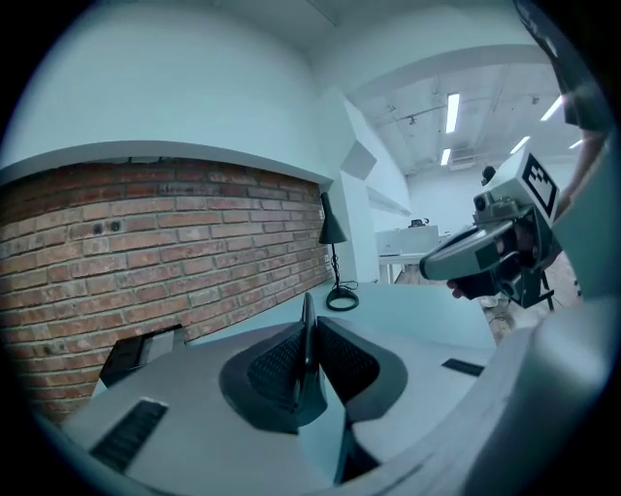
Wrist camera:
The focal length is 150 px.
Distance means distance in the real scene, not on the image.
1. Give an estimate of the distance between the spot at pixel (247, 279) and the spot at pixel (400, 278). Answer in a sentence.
Measured in 3D, the distance from the spot at pixel (247, 279) to the spot at pixel (400, 278) is 290.2 cm.
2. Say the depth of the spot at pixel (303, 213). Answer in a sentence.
Looking through the camera, the spot at pixel (303, 213) is about 85.5 cm away.
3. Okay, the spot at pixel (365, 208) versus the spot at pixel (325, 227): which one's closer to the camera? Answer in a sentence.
For the spot at pixel (365, 208) versus the spot at pixel (325, 227), closer to the camera is the spot at pixel (325, 227).
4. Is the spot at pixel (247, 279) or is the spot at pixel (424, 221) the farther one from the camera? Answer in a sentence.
Depth comparison of the spot at pixel (247, 279) and the spot at pixel (424, 221): the farther is the spot at pixel (424, 221).
